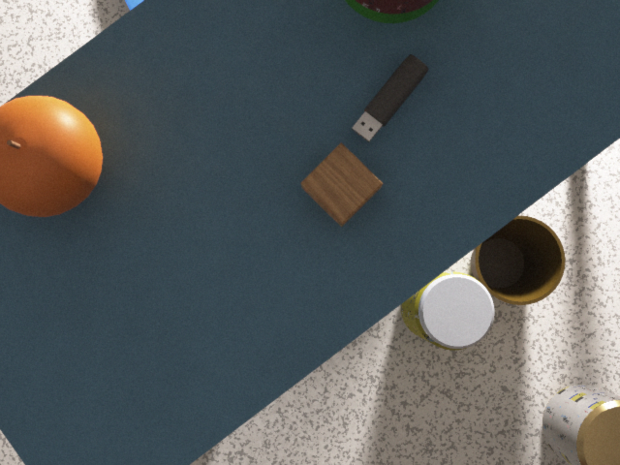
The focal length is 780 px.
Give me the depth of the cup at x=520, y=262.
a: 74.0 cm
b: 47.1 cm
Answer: a
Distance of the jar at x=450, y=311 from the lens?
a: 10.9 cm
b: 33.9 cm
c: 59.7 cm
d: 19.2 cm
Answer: c
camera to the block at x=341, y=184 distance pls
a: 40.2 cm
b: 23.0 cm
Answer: a
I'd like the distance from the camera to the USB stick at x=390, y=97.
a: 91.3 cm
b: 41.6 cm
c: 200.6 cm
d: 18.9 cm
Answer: b
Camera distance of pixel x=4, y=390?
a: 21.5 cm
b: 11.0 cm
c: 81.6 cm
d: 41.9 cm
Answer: d
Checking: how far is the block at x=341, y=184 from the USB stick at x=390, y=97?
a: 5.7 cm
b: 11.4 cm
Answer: a
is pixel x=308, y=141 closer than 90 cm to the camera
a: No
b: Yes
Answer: b
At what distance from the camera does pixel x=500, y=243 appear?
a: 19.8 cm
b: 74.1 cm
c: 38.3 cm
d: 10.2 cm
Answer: b
